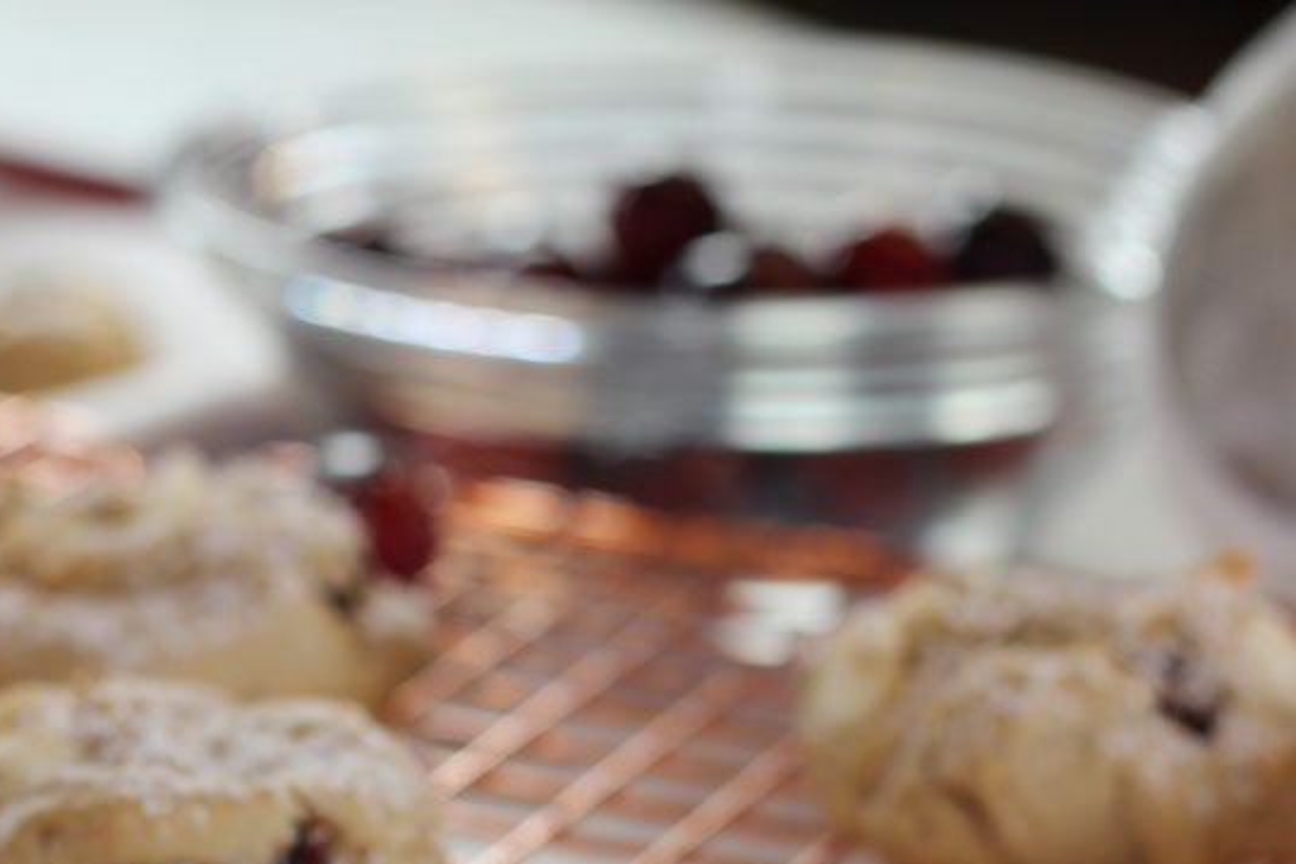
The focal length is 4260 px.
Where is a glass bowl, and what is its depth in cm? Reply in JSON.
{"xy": [688, 348], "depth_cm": 53.1}
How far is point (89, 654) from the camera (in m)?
0.481
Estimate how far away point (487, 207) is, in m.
0.625
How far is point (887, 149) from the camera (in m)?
0.629
